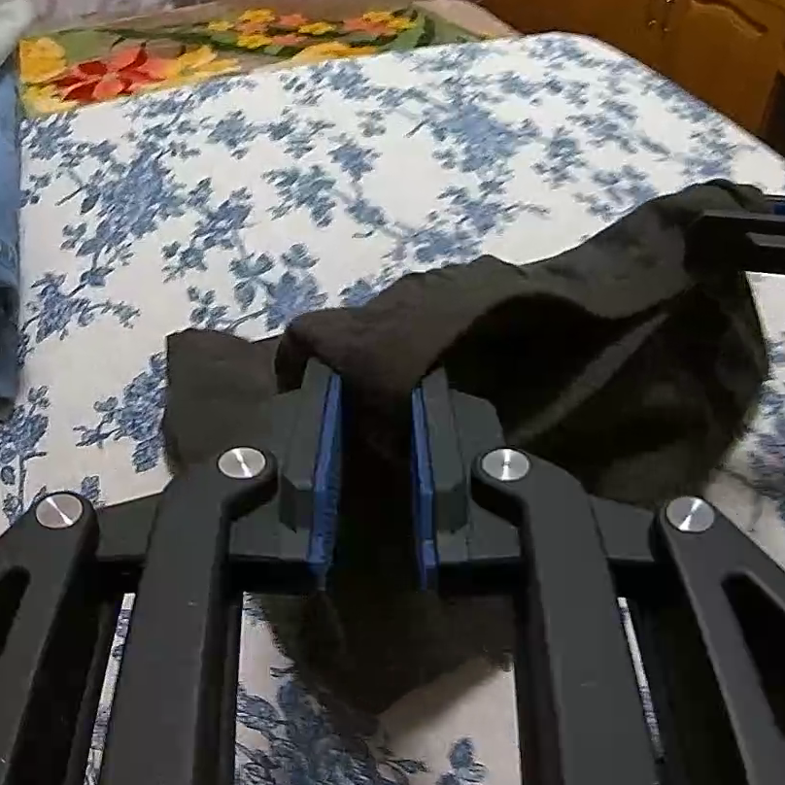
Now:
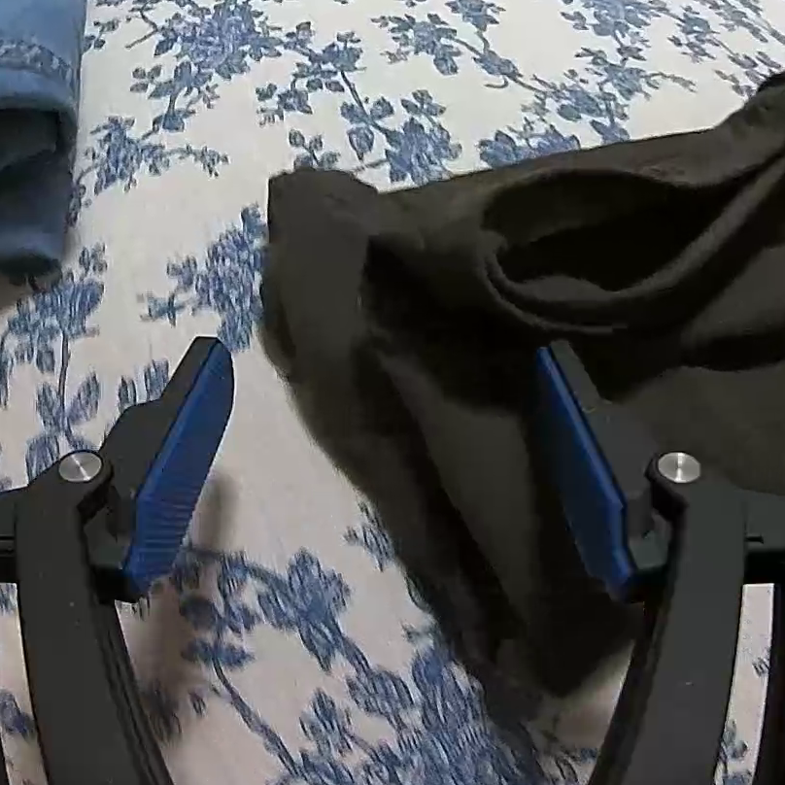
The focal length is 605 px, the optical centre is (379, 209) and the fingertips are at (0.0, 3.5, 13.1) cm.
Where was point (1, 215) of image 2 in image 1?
out of view
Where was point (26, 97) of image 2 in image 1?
out of view
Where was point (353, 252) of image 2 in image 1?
[228, 393]
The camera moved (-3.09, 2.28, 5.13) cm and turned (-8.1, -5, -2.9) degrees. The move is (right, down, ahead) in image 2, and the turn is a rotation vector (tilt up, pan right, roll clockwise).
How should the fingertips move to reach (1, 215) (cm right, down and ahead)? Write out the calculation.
Same point in image 1: out of view, so can't triangulate
Depth by eye ≈ 15.6 cm
Right of the camera ≈ -11.3 cm
Down from the camera ≈ 0.2 cm
Offset = (right, down, depth) − fingertips = (-11.3, 0.2, 15.6) − (0.0, 3.5, 13.1) = (-11.3, -3.3, 2.5) cm
Between the fingers? no
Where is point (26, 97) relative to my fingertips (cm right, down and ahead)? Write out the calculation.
Same point in image 1: out of view, so can't triangulate
Depth by eye ≈ 14.6 cm
Right of the camera ≈ -9.8 cm
Down from the camera ≈ -3.1 cm
Offset = (right, down, depth) − fingertips = (-9.8, -3.1, 14.6) − (0.0, 3.5, 13.1) = (-9.8, -6.6, 1.5) cm
Between the fingers? no
